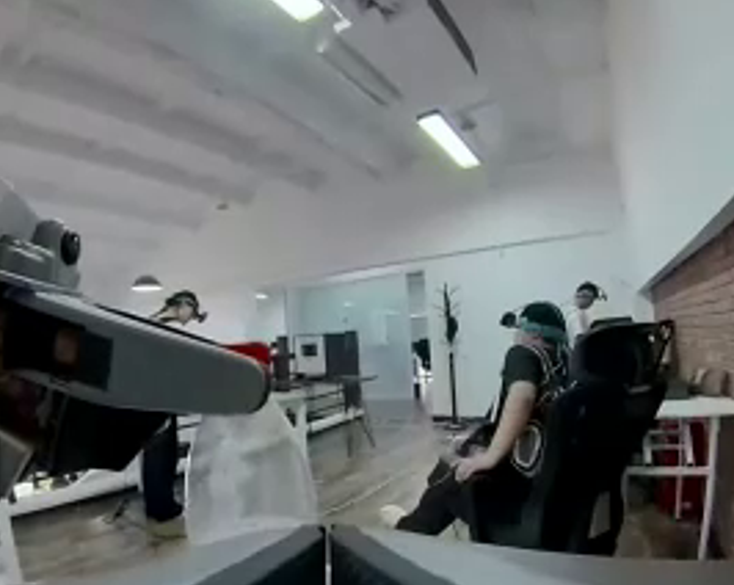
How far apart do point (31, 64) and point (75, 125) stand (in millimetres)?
1007

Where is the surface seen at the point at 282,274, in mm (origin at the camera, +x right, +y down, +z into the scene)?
(-1220, -269, 5960)

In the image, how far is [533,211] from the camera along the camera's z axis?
474.9 centimetres

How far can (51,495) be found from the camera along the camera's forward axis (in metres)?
2.564

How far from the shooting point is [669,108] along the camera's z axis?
152.7cm

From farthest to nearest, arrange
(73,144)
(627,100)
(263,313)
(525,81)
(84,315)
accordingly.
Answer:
(263,313), (73,144), (525,81), (627,100), (84,315)

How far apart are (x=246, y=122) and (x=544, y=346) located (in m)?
3.973

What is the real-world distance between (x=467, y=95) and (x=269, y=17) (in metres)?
1.849

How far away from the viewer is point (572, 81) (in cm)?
329.5

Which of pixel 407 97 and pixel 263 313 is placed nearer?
pixel 407 97

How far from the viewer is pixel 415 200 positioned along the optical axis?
5419 millimetres

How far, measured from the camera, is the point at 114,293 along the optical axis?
211.83 inches

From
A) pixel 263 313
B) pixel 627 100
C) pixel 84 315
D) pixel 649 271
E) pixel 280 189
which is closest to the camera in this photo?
pixel 84 315

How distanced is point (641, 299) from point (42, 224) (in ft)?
16.472

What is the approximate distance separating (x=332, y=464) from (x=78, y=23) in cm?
412.2

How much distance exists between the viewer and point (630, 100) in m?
2.420

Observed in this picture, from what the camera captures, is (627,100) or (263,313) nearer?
(627,100)

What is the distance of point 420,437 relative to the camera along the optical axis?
4.432 m

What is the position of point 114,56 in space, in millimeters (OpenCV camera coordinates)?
(-2067, -2026, 2893)

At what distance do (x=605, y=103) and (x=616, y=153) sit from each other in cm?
58.0

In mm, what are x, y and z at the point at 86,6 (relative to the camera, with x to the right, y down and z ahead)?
(-1856, -2001, 2187)

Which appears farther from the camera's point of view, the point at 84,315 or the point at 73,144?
the point at 73,144

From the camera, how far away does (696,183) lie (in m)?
1.351
